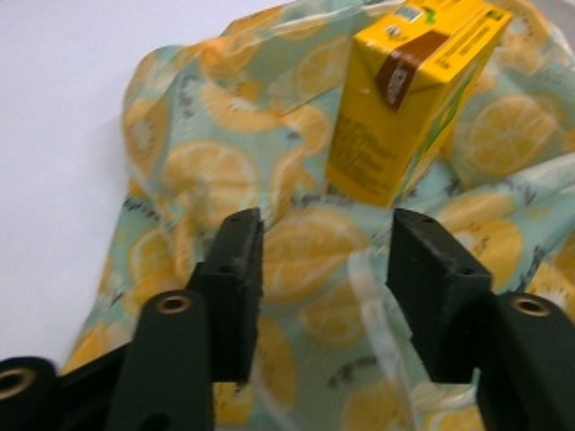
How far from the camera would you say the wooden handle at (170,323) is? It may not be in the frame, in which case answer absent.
absent
Point to the cloth. It may not be in the frame, in which case answer absent.
(209,171)
In this image, which is closer: the point at (302,72) or the point at (124,33)?
the point at (302,72)
Give a pixel on a carton, and its distance along the optical axis in inches. It may not be in the frame, in which case answer absent.
(415,90), 5.7 inches
